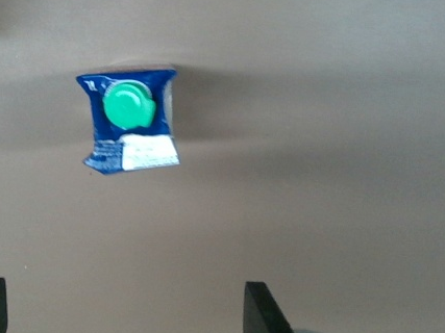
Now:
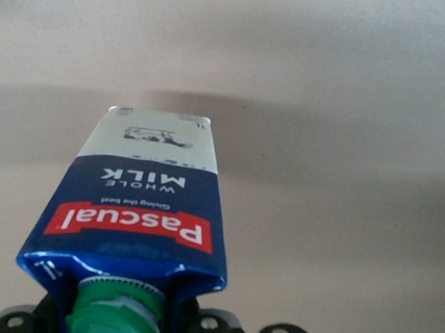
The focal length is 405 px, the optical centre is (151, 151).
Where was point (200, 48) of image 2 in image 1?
[199, 44]
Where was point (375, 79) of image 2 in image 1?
[355, 56]
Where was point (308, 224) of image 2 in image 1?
[316, 196]
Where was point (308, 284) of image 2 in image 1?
[325, 257]
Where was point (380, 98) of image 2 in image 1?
[363, 72]
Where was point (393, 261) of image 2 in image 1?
[401, 226]
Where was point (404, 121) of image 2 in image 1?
[387, 91]
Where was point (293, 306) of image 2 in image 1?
[314, 281]
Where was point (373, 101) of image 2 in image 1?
[357, 76]
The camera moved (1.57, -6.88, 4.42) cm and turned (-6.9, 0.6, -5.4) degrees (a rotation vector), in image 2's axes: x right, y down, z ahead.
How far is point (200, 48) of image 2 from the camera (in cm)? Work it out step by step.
Match in image 1: (199, 44)
Lens distortion: small
With the camera's turn undone = (199, 44) rotated by (6.9, -0.6, 5.4) degrees = (209, -5)
Shift in y = -5 - 48 = -53 px
Pixels from centre = -5 - 151 = -156 px
Depth = (focal length * move down - pixels from centre * move ahead) / shift = (405 * (-6.88) - (-156) * 4.42) / (-53) = (-2786.4 - (-689.52)) / (-53) = -2096.88 / (-53) = 39.6 cm
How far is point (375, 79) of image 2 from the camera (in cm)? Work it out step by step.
Match in image 1: (355, 56)
Lens distortion: small
With the camera's turn undone = (355, 56) rotated by (6.9, -0.6, 5.4) degrees = (367, 24)
Shift in y = 24 - 79 = -55 px
Pixels from centre = 24 - 151 = -127 px
Depth = (focal length * move down - pixels from centre * move ahead) / shift = (405 * (-6.88) - (-127) * 4.42) / (-55) = (-2786.4 - (-561.34)) / (-55) = -2225.06 / (-55) = 40.5 cm
